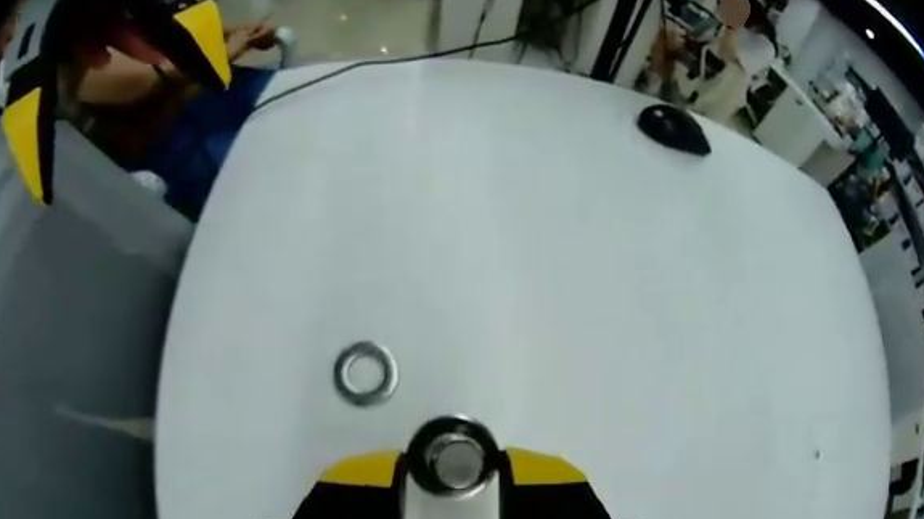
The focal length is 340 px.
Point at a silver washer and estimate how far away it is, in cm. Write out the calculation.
Location: (367, 351)
Endpoints: (366, 341), (366, 405)
Size in the image = 405 − 341 = 64 px
Physical size ≈ 3.6 cm
Distance = focal length × physical size / size in the image = 340 × 3.6 / 64 = 19.1 cm
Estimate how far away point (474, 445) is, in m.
0.126
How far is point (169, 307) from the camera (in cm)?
20.9
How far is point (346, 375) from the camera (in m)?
0.183
